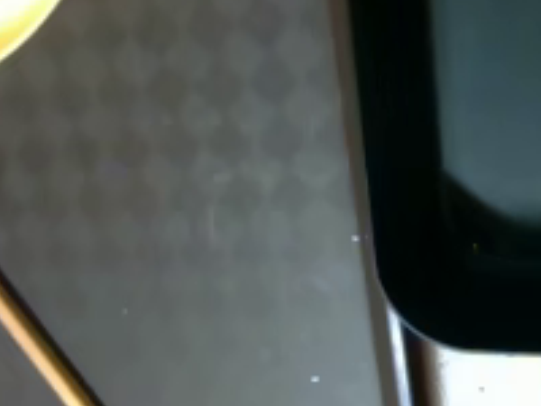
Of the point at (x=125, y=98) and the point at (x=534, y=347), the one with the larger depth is the point at (x=125, y=98).
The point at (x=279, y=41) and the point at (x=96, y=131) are 7 cm apart.
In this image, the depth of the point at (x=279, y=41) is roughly 26 cm.
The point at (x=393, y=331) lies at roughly 27 cm from the camera.
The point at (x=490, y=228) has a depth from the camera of 25 cm.
